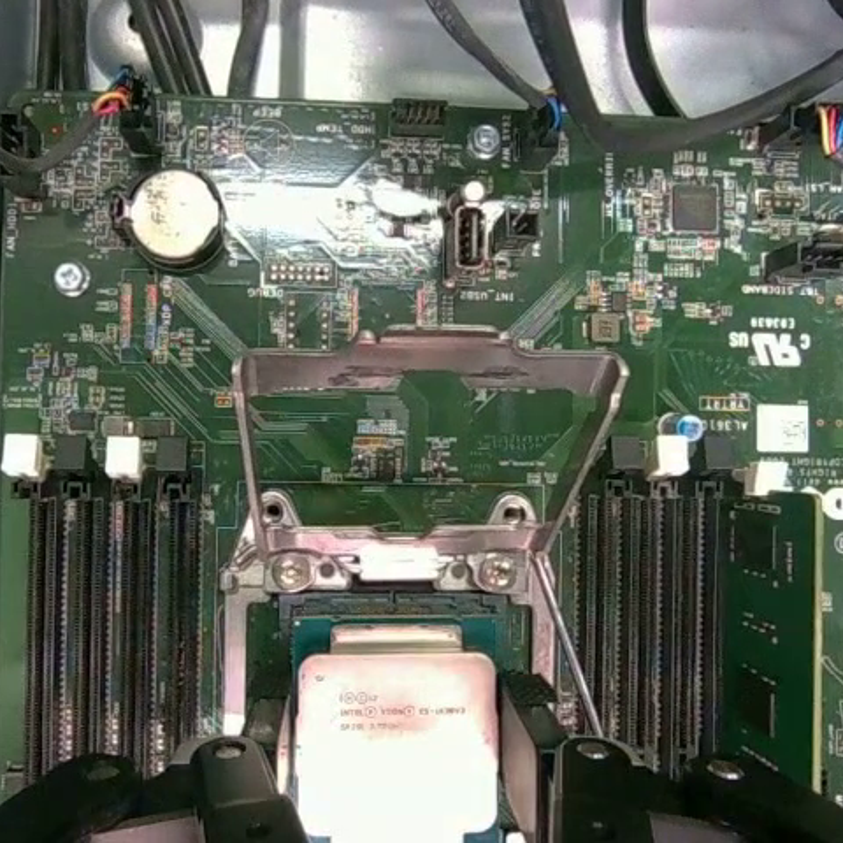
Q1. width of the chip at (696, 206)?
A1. Approximately 1.2cm.

